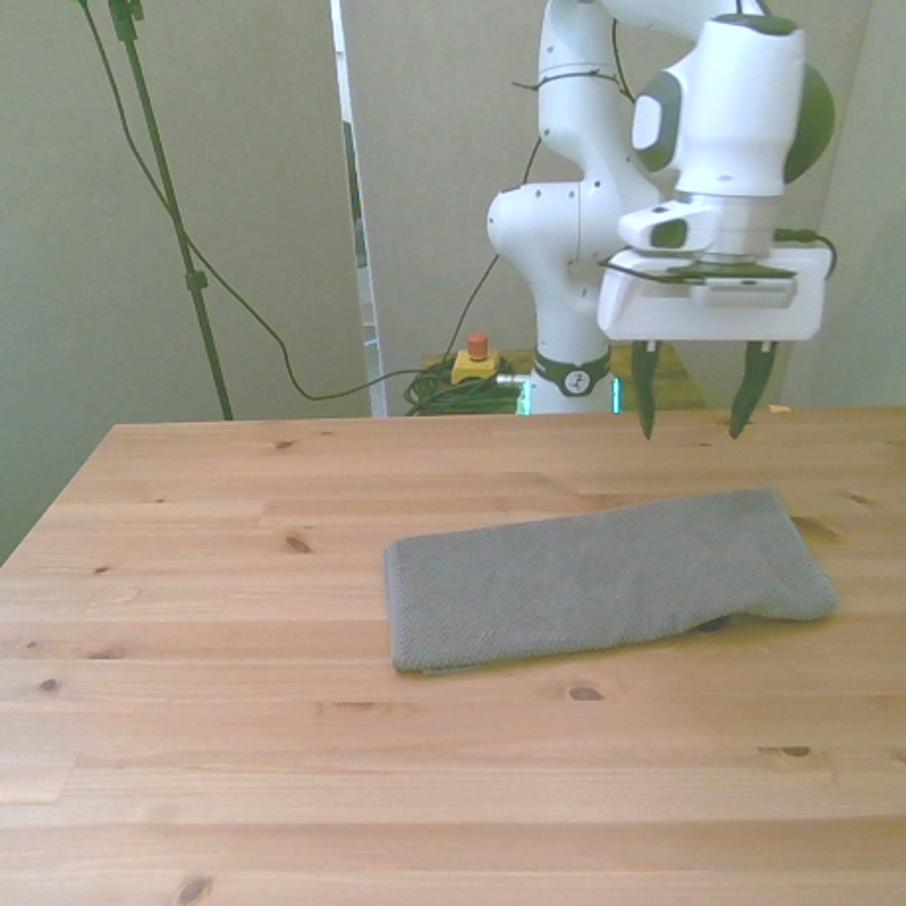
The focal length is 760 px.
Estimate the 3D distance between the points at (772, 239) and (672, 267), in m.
0.082
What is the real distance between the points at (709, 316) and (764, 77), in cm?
18.8
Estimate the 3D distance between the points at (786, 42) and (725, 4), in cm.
22.6
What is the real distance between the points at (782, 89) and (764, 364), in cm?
23.2
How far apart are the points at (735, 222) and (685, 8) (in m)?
0.303
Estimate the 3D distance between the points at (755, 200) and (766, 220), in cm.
2.0
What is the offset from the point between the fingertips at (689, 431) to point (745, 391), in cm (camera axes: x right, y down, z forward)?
4.4, -3.5, -2.7
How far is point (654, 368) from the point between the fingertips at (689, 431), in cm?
8.4
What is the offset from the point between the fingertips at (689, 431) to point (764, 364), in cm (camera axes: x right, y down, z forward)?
5.8, -6.0, -3.8
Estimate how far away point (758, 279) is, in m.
0.664
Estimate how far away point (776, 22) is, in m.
0.567
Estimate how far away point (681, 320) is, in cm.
67.3
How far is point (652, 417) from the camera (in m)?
0.720
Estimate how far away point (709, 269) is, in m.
0.648
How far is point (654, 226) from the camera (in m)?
0.627
